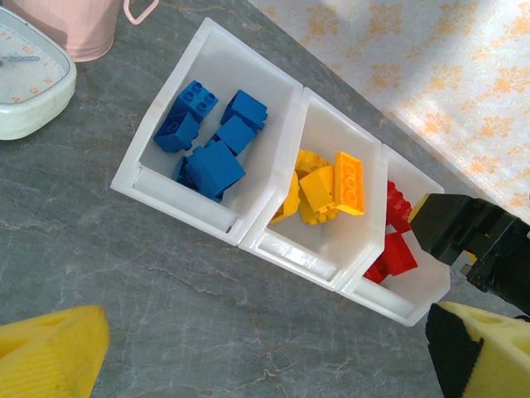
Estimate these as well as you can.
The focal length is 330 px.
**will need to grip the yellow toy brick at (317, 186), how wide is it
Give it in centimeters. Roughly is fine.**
Around 3 centimeters.

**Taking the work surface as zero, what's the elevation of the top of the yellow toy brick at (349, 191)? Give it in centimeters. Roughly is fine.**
Around 8 centimeters.

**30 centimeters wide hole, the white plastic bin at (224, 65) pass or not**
Yes.

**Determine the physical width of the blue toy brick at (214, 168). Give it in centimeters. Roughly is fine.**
Around 4 centimeters.

